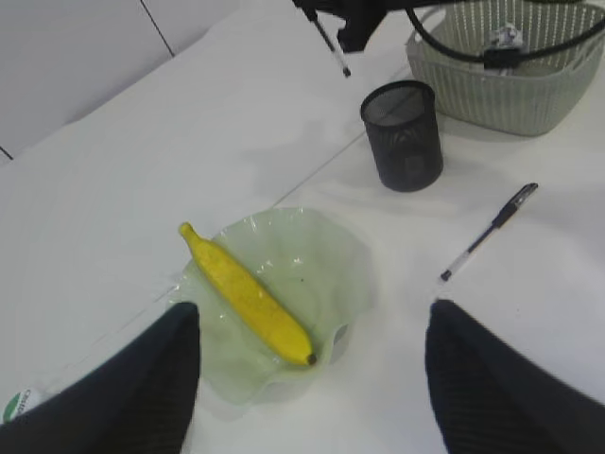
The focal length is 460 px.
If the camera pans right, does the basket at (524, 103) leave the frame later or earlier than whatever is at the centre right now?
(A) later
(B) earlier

A

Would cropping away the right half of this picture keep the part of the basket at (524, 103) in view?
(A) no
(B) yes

A

